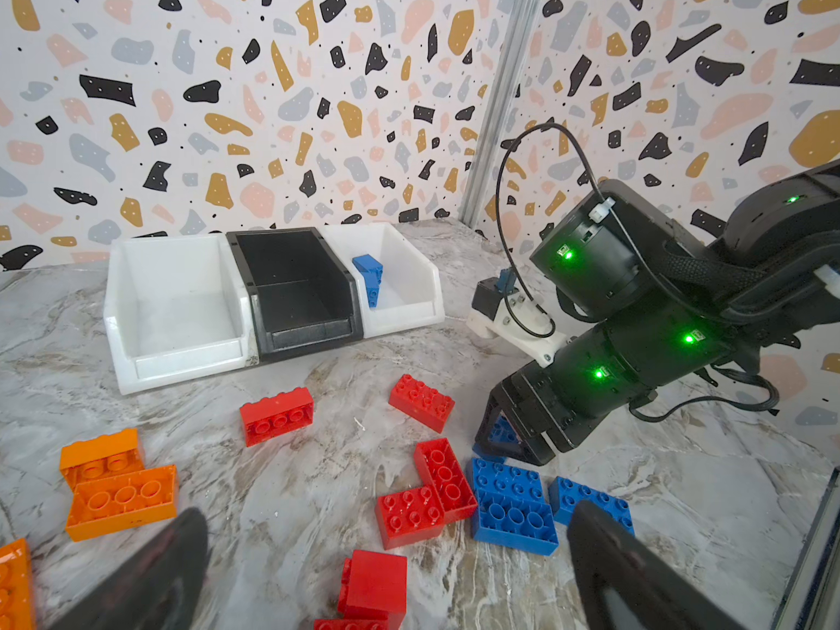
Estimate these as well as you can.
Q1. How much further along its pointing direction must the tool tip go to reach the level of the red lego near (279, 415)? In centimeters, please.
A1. 20.6 centimeters.

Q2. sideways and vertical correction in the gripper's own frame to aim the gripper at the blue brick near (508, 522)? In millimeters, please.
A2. Right by 102 millimeters, down by 184 millimeters.

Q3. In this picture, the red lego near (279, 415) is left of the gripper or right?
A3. Left.

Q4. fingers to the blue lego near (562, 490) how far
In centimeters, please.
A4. 30.3 centimeters.

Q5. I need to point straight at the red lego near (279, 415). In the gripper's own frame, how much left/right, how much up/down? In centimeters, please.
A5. Left by 9.6 centimeters, down by 13.7 centimeters.

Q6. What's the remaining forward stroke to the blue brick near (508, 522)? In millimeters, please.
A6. 137 millimeters.

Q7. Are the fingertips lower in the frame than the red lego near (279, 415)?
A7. Yes.

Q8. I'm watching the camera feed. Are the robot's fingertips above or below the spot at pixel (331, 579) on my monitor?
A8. Above.

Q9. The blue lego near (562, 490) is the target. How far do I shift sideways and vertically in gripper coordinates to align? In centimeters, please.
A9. Right by 16.3 centimeters, down by 19.0 centimeters.

